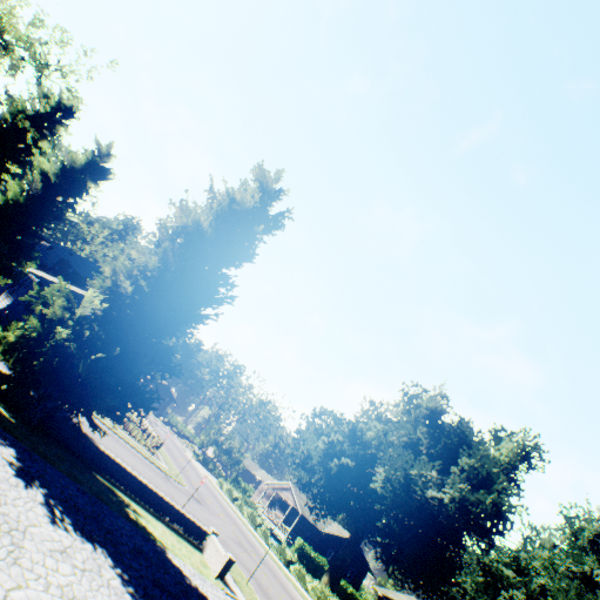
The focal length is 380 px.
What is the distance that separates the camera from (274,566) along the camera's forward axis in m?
31.2

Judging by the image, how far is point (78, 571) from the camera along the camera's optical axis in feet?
29.3

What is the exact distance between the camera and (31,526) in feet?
29.5

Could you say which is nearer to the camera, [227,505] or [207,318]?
[207,318]

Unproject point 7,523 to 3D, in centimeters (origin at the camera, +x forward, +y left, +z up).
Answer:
(839, 655, -497)

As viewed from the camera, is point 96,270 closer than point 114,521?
No

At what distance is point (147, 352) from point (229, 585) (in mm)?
10947

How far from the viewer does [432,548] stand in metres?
31.3

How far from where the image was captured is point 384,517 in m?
33.7

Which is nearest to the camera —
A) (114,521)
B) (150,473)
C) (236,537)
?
(114,521)

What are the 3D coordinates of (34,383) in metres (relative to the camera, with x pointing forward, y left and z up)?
(14.16, 10.11, -3.14)

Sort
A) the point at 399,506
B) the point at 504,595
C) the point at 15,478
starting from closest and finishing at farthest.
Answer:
the point at 15,478 → the point at 399,506 → the point at 504,595

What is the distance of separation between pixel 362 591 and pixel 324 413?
5978cm

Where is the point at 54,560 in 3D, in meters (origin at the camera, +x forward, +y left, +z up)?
(8.56, 5.58, -5.89)

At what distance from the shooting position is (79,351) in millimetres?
13769

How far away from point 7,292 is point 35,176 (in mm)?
11248

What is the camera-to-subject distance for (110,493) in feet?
50.8

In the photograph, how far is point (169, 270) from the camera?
52.9 ft

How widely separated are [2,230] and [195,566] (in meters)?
27.6

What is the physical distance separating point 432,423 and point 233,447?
3879 cm

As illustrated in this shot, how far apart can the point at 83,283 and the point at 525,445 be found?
48.3 meters

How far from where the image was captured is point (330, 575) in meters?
37.2

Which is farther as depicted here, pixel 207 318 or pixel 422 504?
pixel 422 504
